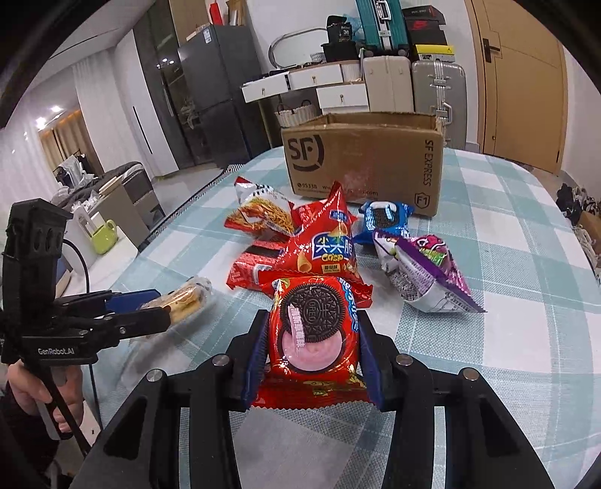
Q: Which of the blue Oreo pack at pixel [387, 220] and the red Oreo pack at pixel [316, 331] is the camera farther from?
(A) the red Oreo pack (B) the blue Oreo pack
A: B
Q: Find the depth of point [207, 187].
(A) 7.73 m (B) 2.08 m (C) 4.01 m
A: B
Q: How far is the purple bag at pixel [432, 271] located from the blue Oreo pack at pixel [387, 220]?
(A) 0.18 m (B) 0.11 m
A: B
Q: Which of the two, the purple bag at pixel [432, 271] or the open SF cardboard box at pixel [361, 162], is further from the camera?
(A) the purple bag (B) the open SF cardboard box
A: B
Q: Could you estimate how far point [400, 79] is from the camera?
(A) 1.16 m (B) 0.75 m
A: A
Q: Find the depth of point [222, 380].
(A) 0.07 m (B) 0.04 m
A: A
Q: Point [183, 192] is how far from the camera?
(A) 1.06 m (B) 2.25 m (C) 1.55 m
A: B
